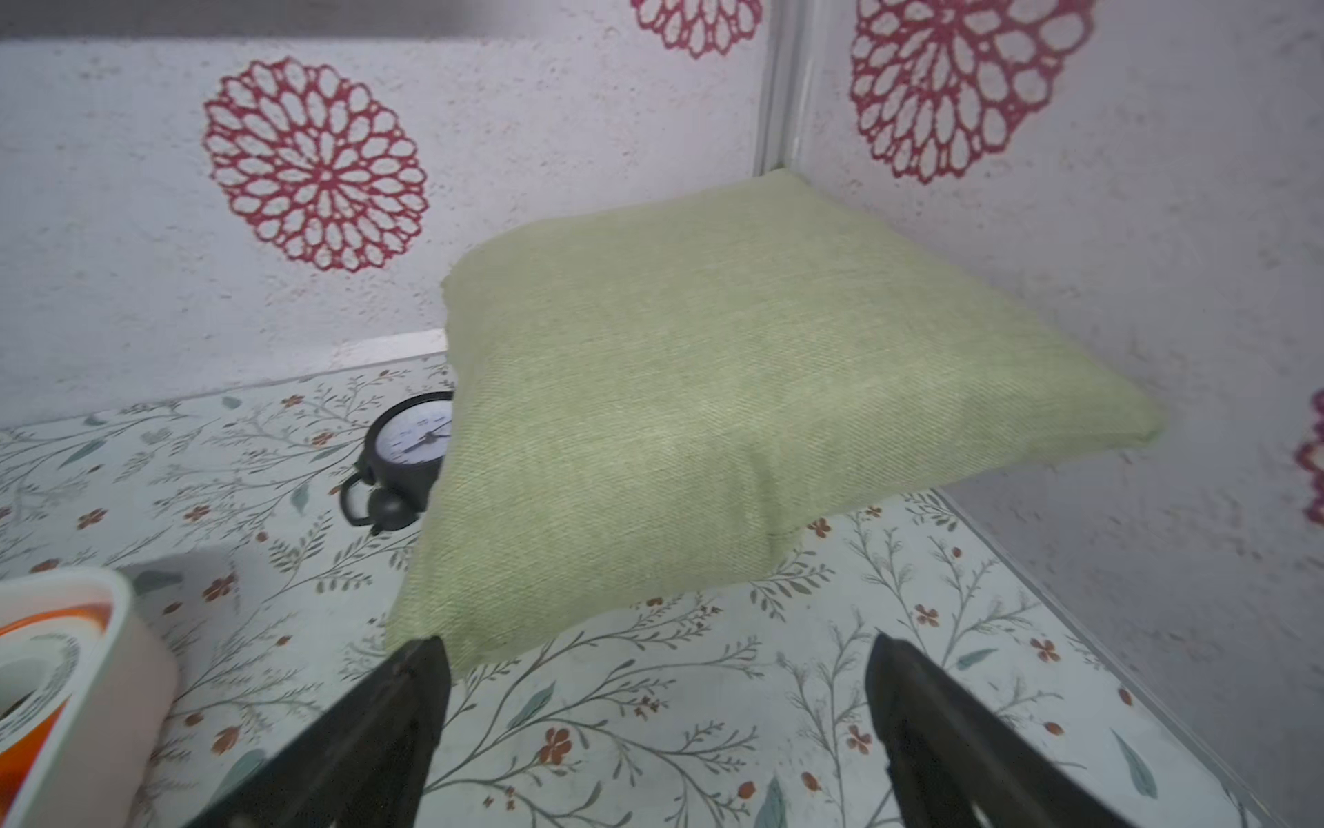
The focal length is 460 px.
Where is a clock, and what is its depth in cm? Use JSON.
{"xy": [407, 441], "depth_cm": 35.6}
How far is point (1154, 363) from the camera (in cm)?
26.3
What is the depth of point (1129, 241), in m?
0.265
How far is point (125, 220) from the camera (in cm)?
40.3
